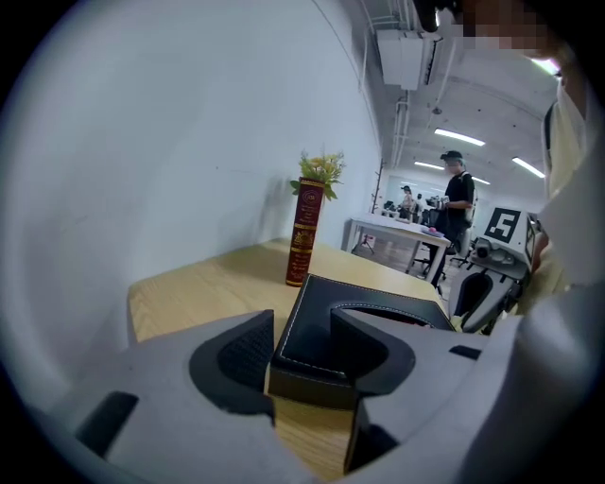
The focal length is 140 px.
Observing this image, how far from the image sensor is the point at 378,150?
2.276 m

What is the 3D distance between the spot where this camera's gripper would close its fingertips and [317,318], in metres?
0.019

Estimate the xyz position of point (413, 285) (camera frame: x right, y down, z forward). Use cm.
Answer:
(35.5, 14.2, 38.0)

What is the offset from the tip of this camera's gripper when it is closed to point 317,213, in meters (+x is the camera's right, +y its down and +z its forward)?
(0.018, -0.105, 0.144)

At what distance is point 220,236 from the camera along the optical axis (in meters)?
0.355

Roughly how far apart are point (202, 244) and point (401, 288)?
55.6cm

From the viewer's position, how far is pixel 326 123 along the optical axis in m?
0.619

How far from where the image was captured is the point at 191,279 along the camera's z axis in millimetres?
252

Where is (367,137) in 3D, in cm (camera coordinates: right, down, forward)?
(77.1, -124.7, 139.7)

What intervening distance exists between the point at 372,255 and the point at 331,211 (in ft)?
7.018

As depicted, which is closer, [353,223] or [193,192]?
[193,192]

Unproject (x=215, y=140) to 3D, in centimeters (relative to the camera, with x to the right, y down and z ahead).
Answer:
(-20.3, -23.7, 26.0)

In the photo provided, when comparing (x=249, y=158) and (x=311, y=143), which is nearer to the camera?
(x=249, y=158)

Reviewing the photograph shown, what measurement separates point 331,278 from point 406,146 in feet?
16.474

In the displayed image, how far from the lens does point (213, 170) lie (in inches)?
11.25

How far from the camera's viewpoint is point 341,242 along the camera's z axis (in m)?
1.544

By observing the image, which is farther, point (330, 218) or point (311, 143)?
point (330, 218)

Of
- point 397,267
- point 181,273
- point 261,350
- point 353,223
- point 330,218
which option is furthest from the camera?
point 397,267

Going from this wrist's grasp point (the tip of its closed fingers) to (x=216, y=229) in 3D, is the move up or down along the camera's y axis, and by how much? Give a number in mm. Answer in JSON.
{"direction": "up", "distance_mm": 86}

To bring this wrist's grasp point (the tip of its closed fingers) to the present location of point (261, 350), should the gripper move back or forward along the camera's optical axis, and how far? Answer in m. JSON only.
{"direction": "back", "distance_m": 0.037}

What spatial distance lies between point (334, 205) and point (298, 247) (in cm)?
82.2

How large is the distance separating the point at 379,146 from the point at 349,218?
2.029m

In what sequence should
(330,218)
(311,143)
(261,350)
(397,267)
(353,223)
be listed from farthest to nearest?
(397,267), (353,223), (330,218), (311,143), (261,350)

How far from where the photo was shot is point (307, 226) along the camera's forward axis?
260 mm

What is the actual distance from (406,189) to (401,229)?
10.345 feet

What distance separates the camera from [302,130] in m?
0.495

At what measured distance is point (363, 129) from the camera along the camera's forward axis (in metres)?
1.197
